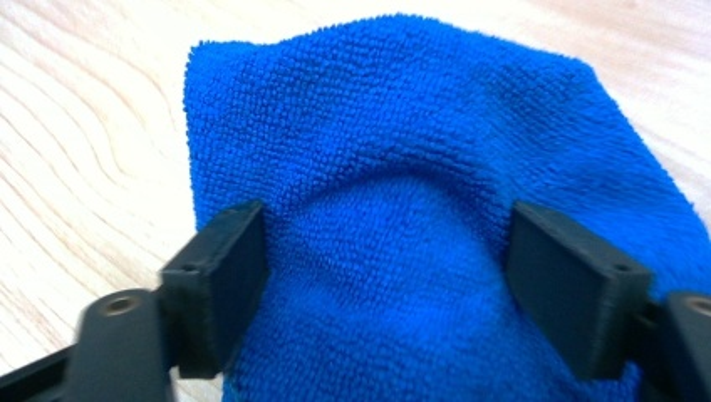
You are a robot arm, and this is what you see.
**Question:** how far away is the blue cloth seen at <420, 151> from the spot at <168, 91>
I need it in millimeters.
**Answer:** Around 120 mm.

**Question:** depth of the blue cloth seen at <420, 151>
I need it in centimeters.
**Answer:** 8.6 cm from the camera.

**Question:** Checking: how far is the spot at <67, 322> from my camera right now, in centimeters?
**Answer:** It's roughly 11.2 cm from the lens.

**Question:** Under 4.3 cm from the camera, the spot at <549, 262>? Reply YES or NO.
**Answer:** NO

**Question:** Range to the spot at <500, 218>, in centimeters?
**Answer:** Estimated at 9.0 cm.

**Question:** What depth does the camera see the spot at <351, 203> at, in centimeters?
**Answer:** That's 9.1 cm.

